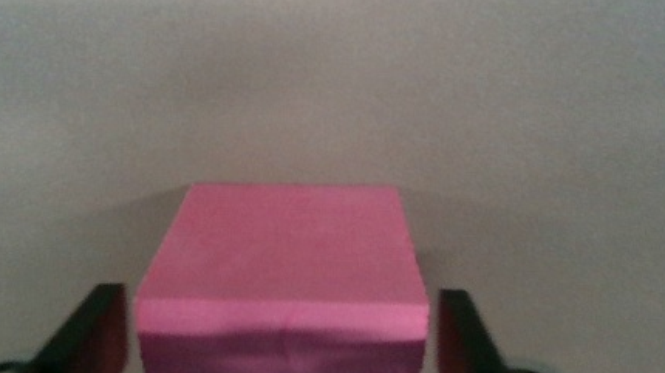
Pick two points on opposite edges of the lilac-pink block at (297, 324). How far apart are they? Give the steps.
Real span ≈ 5.8 cm
Edges: (136, 324), (427, 324)
Span in the image = 427 - 136 = 291 px
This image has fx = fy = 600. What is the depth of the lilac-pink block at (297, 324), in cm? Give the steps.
Depth = focal length × real span / span in the image = 600 × 5.8 / 291 = 12.0 cm
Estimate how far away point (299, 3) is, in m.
0.160
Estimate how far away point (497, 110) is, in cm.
16.7
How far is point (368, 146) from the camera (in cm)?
17.0
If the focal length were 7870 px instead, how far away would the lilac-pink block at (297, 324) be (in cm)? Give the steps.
Depth = focal length × real span / span in the image = 7870 × 5.8 / 291 = 156.9 cm
